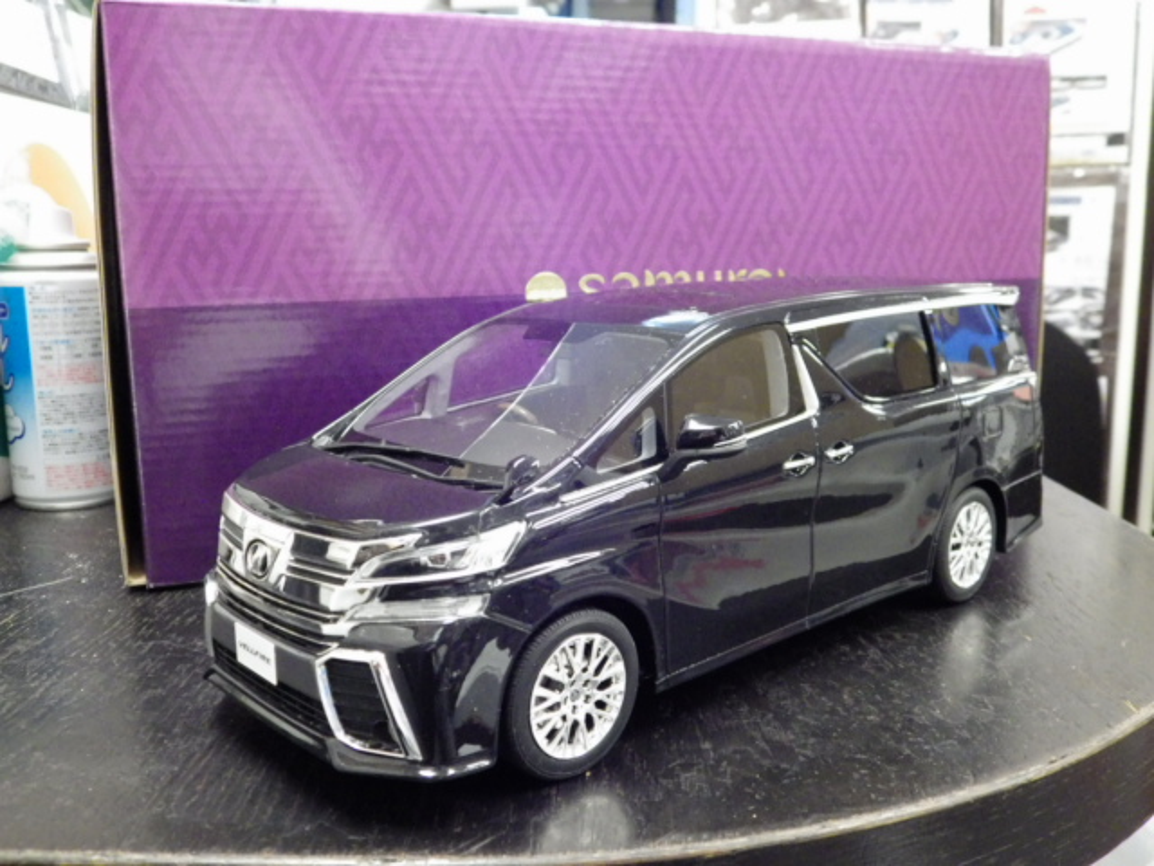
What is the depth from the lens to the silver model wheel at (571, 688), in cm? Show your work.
Edge pixels: (578, 632), (578, 758)
Physical size across the view ≈ 2.7 cm
Size in the image = 758 - 632 = 126 px
Focal length ≈ 1130 px
Depth = focal length × physical size / size in the image = 1130 × 2.7 / 126 = 24.2 cm
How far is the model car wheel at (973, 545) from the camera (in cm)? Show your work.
Edge pixels: (979, 499), (961, 589)
Physical size across the view ≈ 2.9 cm
Size in the image = √((979 - 961)² + (589 - 499)²) = 92 px
Depth = focal length × physical size / size in the image = 1130 × 2.9 / 92 = 35.6 cm
